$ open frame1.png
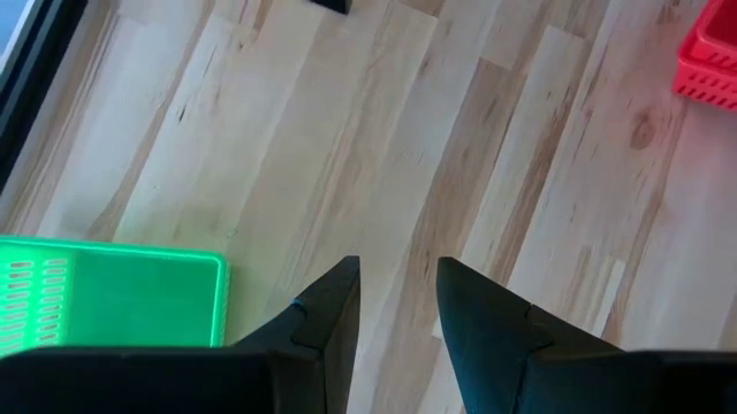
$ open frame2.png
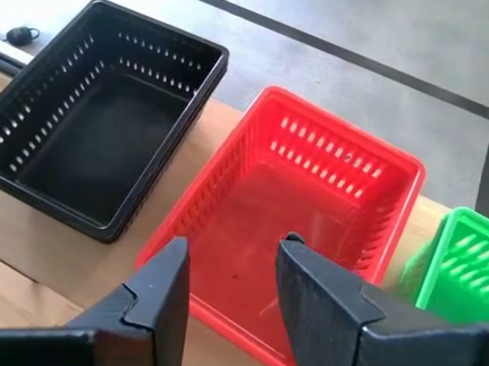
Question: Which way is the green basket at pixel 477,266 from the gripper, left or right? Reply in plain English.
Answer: Confirmed: right.

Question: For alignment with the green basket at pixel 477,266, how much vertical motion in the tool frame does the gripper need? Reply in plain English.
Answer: 7.8 cm down in the tool frame.

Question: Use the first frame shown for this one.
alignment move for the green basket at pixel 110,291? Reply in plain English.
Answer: That's 21.9 cm to the left and 10.6 cm down.

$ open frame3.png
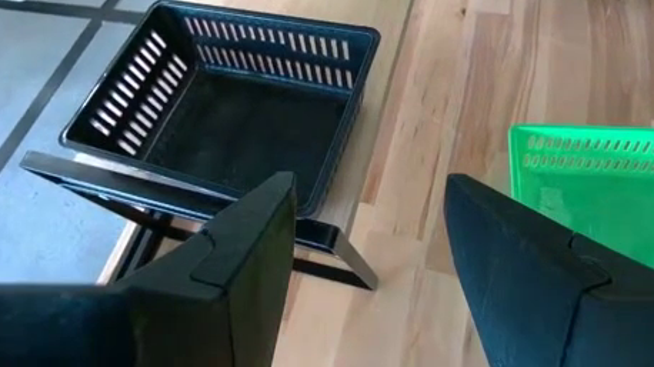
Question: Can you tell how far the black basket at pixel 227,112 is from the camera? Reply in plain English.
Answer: 30.6 cm, roughly.

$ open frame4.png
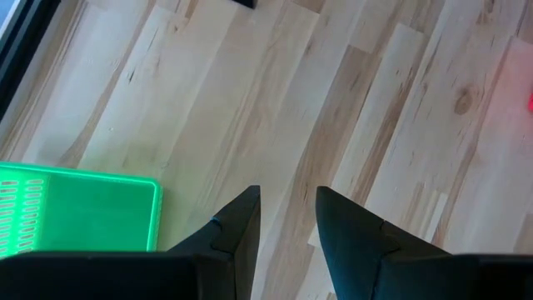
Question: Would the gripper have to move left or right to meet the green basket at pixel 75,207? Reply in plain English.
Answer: Hmm, left.

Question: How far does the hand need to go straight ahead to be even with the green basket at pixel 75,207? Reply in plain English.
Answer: 15.6 cm or so.

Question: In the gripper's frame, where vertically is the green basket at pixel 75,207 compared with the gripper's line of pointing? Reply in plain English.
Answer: 10.1 cm down in the tool frame.

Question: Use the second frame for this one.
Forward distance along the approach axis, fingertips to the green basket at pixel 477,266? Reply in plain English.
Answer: Roughly 11.4 cm.

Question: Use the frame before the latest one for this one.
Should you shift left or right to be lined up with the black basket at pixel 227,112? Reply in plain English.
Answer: Should be left.

